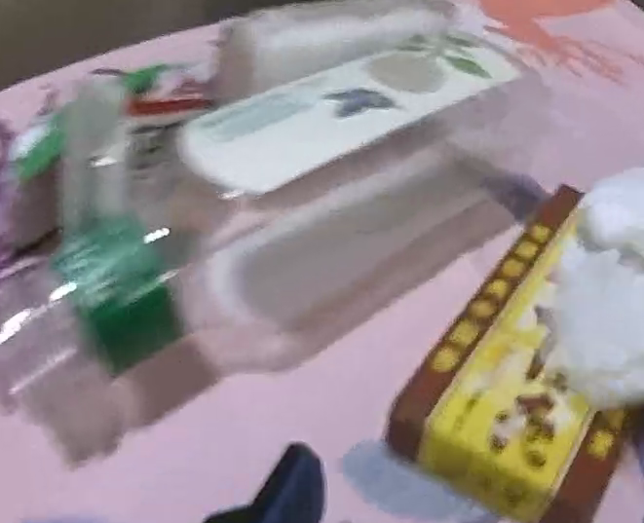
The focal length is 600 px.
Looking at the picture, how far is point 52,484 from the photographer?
0.16 meters

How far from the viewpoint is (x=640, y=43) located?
38.1cm

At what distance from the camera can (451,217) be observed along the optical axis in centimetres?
23.5

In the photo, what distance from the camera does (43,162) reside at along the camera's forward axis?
0.18 meters

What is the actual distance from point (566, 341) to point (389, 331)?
6.1cm

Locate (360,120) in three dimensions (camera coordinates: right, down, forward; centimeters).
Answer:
(1.0, -4.2, 17.7)

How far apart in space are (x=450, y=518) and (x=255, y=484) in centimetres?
5.6

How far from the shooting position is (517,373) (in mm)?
157

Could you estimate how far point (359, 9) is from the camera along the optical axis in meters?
0.23

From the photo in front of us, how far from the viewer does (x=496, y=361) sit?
0.525 ft

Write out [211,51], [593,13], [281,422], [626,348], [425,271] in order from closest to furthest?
1. [626,348]
2. [281,422]
3. [425,271]
4. [211,51]
5. [593,13]

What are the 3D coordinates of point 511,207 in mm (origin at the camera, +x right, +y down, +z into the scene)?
(78, -23, 243)

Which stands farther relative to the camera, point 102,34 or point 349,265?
point 102,34

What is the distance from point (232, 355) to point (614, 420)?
11.9cm

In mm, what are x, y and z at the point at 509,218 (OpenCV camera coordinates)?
(76, -18, 238)

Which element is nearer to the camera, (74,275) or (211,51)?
(74,275)

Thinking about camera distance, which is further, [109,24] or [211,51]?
[109,24]

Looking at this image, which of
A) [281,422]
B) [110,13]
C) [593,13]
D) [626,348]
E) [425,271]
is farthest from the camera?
[110,13]

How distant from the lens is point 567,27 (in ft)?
1.30

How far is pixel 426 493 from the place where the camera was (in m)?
0.16

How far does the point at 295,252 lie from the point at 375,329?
0.04 metres

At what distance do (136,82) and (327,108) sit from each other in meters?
0.07

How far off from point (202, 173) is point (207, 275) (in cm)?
2.9
